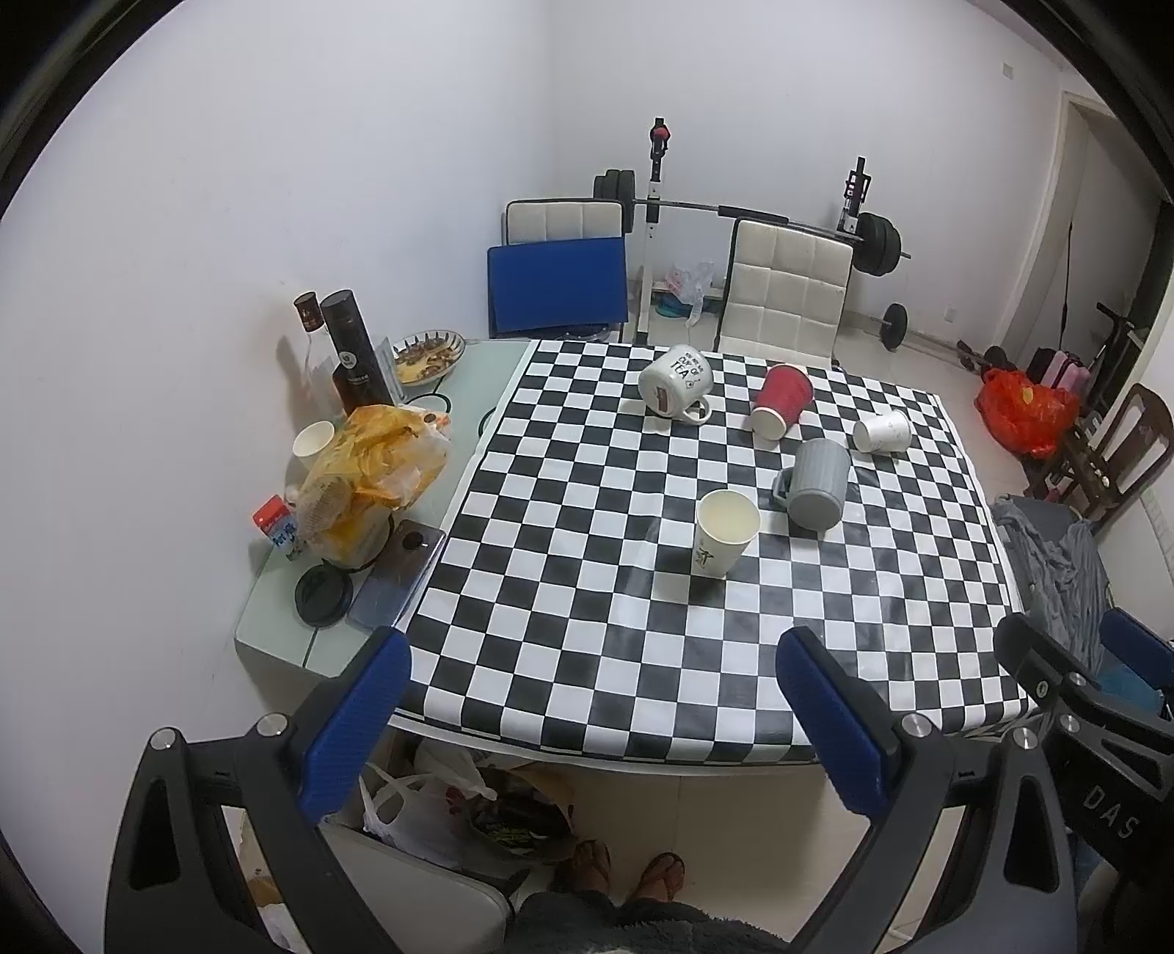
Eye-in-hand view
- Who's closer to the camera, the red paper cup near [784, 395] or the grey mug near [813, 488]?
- The grey mug
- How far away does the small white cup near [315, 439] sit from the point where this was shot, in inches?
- 21.3 in
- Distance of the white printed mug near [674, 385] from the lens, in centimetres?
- 61.7 cm
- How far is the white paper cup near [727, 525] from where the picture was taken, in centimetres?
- 46.6 cm
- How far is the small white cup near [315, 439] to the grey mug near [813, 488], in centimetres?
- 65.6 cm
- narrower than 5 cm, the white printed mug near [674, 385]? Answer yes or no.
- No
